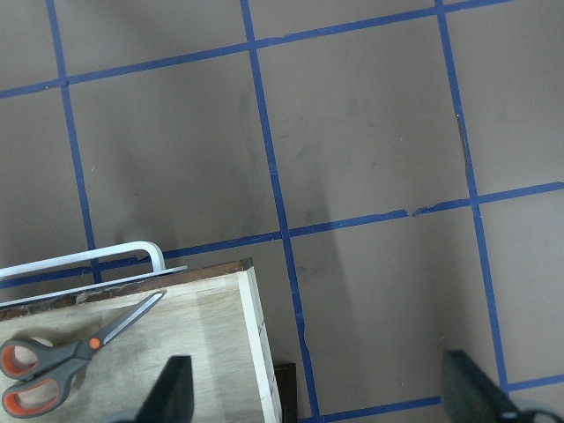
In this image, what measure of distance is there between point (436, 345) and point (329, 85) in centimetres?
35.0

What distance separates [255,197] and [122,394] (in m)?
0.254

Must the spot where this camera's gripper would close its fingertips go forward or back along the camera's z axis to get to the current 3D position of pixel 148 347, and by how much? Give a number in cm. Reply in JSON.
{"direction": "forward", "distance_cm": 20.6}

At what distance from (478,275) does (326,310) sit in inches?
7.60

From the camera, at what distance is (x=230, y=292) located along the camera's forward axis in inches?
14.25

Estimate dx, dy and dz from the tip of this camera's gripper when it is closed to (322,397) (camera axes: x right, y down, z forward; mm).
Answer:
(34, 176, 349)

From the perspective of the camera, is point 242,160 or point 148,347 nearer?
point 148,347

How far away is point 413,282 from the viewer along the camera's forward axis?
19.87 inches

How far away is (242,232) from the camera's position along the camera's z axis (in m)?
0.509

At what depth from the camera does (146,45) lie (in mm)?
507

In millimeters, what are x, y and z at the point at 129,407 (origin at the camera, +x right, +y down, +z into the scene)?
(-143, 181, 369)

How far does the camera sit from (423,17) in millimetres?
499

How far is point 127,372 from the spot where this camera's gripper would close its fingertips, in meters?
0.274

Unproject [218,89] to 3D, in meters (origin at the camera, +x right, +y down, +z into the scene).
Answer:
(-0.085, -0.148, 0.506)

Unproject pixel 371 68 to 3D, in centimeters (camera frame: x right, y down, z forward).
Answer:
(10.4, -17.3, 50.2)

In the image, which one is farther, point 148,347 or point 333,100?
point 333,100

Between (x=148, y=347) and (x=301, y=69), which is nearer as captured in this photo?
(x=148, y=347)

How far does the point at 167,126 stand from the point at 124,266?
0.605ft

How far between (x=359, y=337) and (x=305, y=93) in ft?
1.019

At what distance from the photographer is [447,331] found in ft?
1.655

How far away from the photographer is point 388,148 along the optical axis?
50.3cm

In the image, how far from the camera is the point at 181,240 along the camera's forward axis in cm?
51.1

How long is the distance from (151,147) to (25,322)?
0.240 meters

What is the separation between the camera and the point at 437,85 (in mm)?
500

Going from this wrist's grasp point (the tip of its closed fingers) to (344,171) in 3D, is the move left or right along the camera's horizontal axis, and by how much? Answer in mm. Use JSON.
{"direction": "right", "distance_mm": 60}
